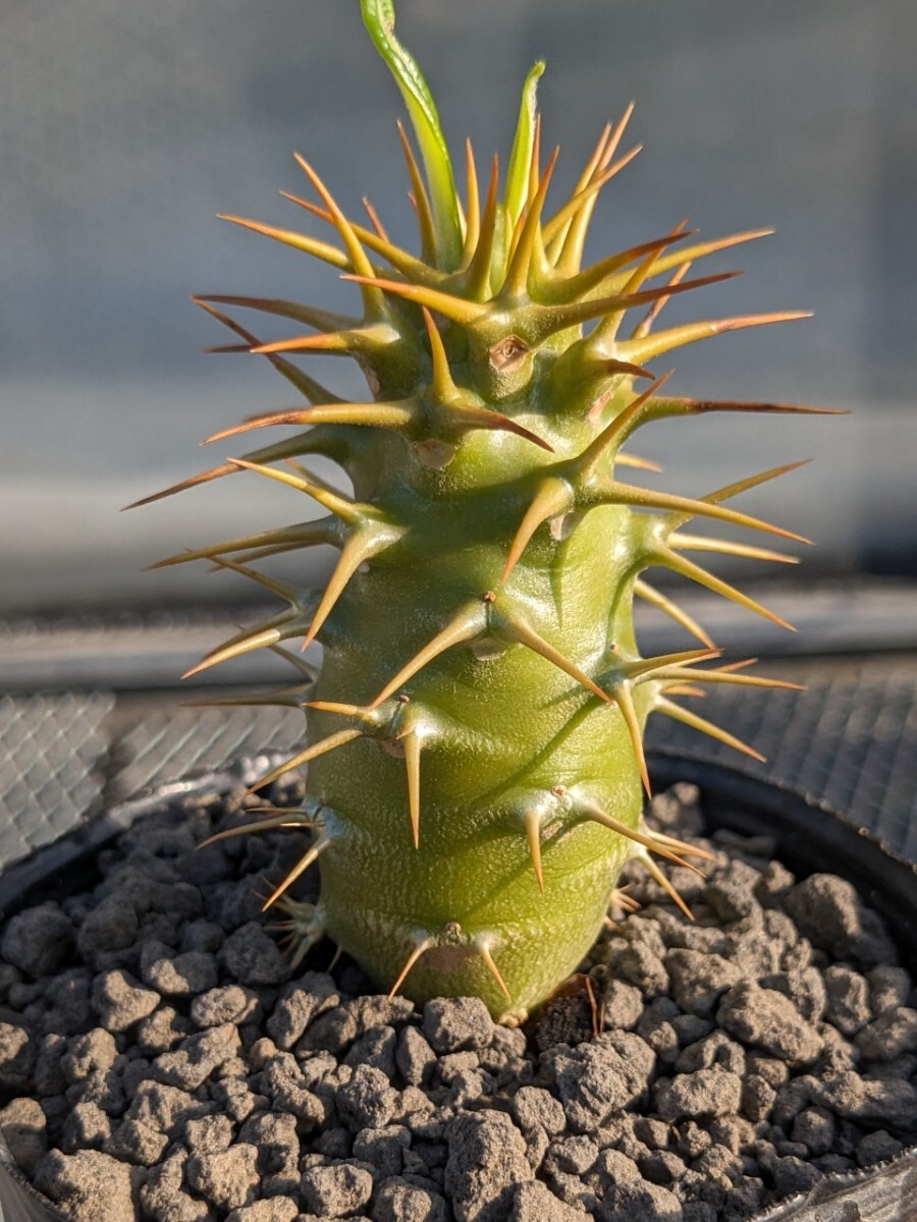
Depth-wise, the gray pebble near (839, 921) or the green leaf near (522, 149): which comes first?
green leaf
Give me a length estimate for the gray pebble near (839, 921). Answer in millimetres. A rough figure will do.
12
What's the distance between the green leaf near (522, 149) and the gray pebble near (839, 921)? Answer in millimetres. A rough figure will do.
83
